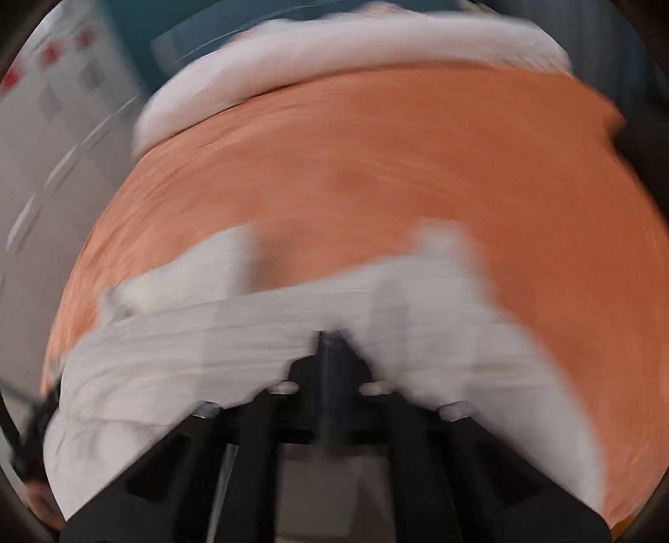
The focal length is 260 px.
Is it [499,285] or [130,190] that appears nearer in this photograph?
[499,285]

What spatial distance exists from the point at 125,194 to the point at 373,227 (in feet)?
2.420

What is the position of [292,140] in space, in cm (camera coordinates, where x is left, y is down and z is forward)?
(6.6, -20.7, 36.8)

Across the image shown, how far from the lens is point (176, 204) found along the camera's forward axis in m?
0.366

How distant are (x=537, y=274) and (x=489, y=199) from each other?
3.42 inches

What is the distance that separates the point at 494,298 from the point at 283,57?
0.780 metres

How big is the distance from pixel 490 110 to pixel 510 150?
0.137 metres

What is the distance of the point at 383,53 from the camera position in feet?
1.660

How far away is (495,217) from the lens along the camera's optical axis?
0.625 ft

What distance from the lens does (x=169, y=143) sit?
2.234 feet

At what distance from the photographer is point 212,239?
213 mm

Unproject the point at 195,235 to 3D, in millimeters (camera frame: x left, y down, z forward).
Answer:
(178, -46, 295)

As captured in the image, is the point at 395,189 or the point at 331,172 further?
the point at 331,172

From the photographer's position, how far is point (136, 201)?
465 mm

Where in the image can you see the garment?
(251, 335)

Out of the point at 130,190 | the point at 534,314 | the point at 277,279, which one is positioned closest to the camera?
the point at 534,314

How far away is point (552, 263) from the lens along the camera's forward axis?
0.497 ft

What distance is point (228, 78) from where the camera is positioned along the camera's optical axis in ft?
1.895
